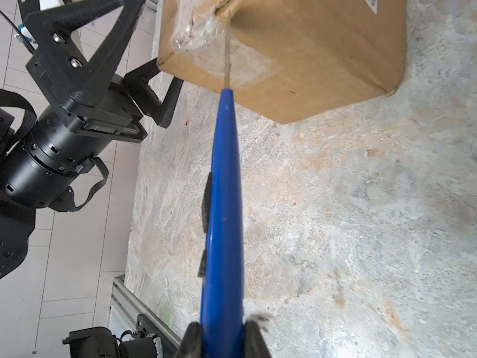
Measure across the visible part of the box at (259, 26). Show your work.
Actual size: about 19.3 cm
Opposite edges: (161, 26), (405, 26)
Size in pixels = 405 - 161 = 244 px
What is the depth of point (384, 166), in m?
0.219
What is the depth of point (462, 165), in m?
0.180
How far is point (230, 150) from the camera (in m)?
0.106
